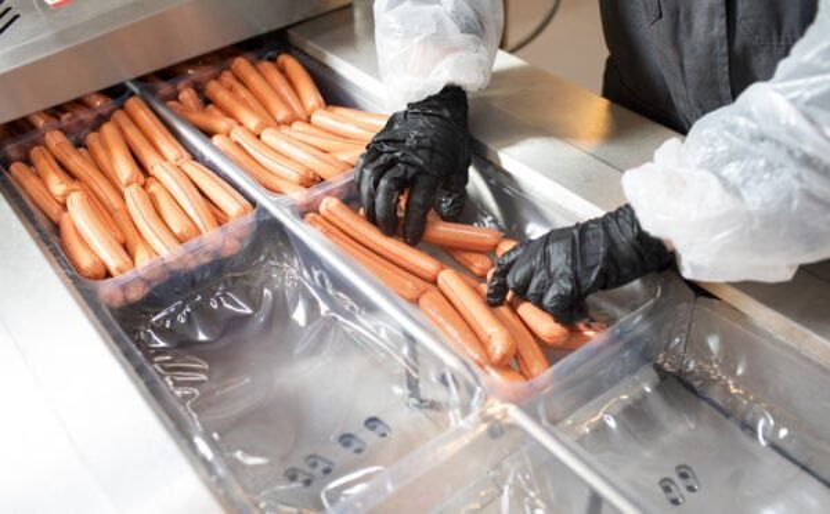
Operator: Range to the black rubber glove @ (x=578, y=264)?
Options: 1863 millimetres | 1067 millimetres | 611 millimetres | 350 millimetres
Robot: 1067 millimetres
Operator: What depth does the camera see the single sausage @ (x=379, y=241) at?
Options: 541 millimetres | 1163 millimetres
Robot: 1163 millimetres
